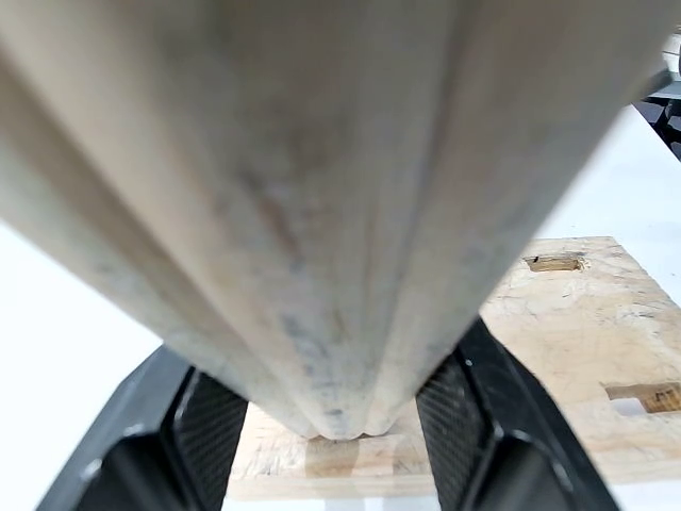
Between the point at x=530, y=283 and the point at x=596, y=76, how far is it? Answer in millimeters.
137
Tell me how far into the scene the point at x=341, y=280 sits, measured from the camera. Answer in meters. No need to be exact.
0.04
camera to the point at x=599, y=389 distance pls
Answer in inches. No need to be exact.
4
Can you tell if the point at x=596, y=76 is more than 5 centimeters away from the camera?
No.
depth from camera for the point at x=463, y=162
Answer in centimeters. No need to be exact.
3
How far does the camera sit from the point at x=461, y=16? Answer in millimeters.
25
